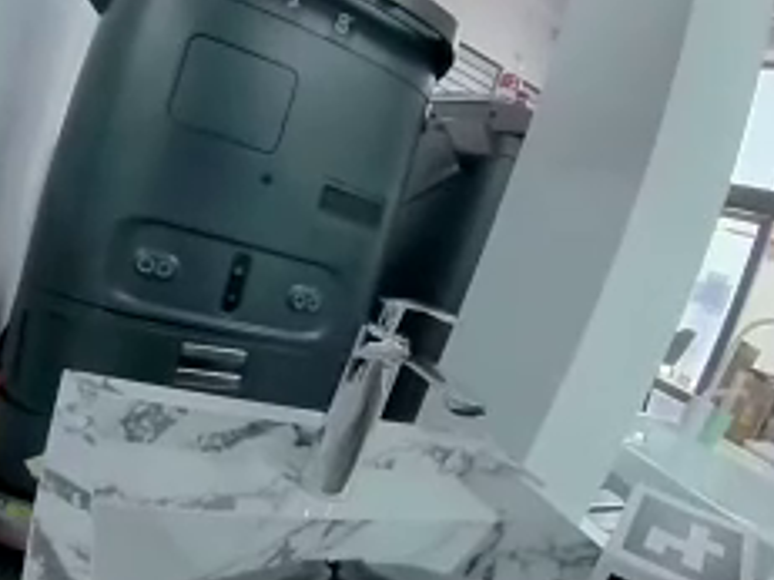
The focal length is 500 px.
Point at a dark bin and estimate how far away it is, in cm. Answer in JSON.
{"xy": [232, 172], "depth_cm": 66.8}
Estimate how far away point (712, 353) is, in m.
4.825
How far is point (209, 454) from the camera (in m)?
0.409
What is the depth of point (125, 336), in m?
0.676
